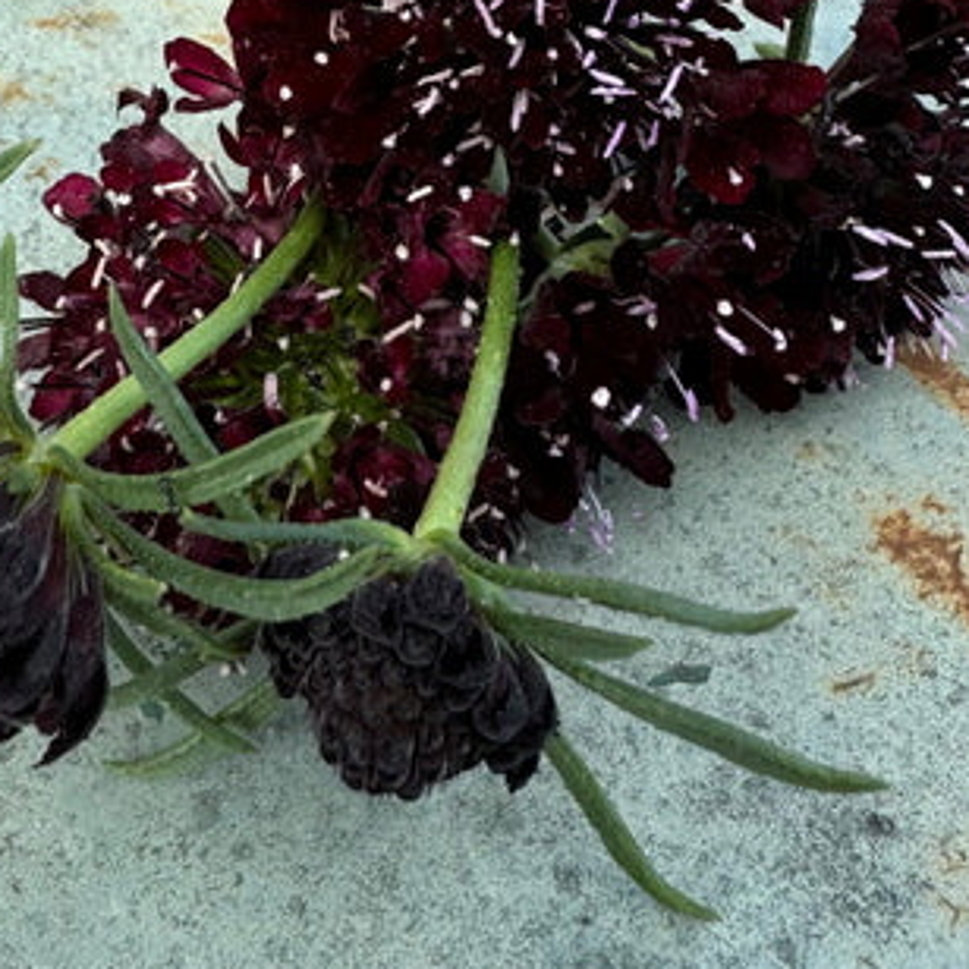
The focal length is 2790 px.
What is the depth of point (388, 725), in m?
0.234
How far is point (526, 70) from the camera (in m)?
0.270
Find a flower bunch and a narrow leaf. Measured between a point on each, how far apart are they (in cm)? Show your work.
Flower bunch: at (423, 287), depth: about 27.4 cm
Narrow leaf: at (615, 596), depth: about 23.4 cm
Offset in the image plane: about 3.1 cm
Depth offset = 27.4 - 23.4 = 4.0 cm
Straight-line distance = sqrt(offset in the image plane^2 + depth offset^2) = sqrt(3.1^2 + 4.0^2) = 5.1 cm
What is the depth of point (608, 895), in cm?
26.4
